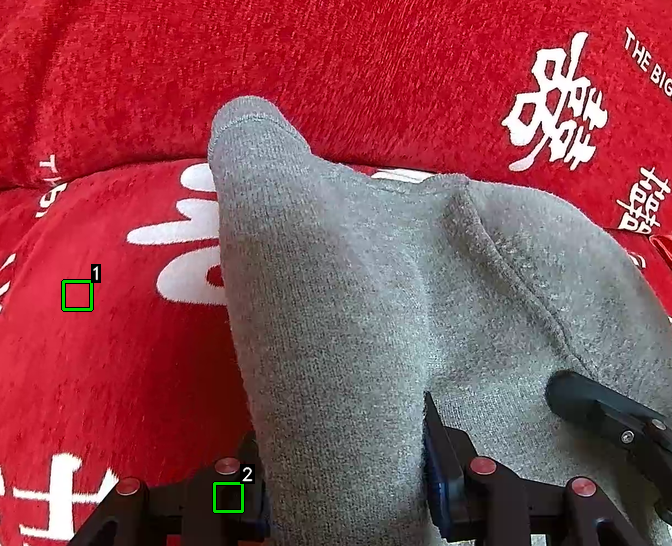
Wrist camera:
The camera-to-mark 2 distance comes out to 63 millimetres.
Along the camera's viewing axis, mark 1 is 211 millimetres out.
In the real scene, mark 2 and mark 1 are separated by 235 millimetres, point to point.
